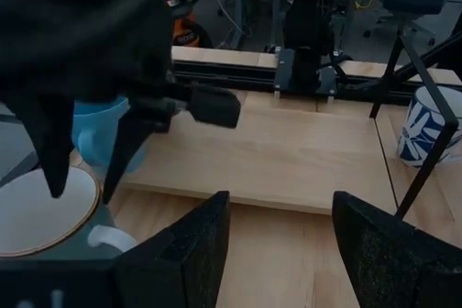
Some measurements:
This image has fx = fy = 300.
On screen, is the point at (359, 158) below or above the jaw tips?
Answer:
In the photo, the point at (359, 158) is above the jaw tips.
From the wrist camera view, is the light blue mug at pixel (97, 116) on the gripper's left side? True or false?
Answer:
True
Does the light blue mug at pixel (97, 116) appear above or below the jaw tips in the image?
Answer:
The light blue mug at pixel (97, 116) appears above the jaw tips in the image.
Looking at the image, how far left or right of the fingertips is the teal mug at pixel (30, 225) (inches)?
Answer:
That's 8 inches to the left.
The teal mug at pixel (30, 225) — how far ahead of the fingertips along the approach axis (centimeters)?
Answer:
10 centimeters in the pointing direction.
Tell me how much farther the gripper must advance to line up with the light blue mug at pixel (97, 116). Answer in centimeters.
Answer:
I'd say 20 centimeters.
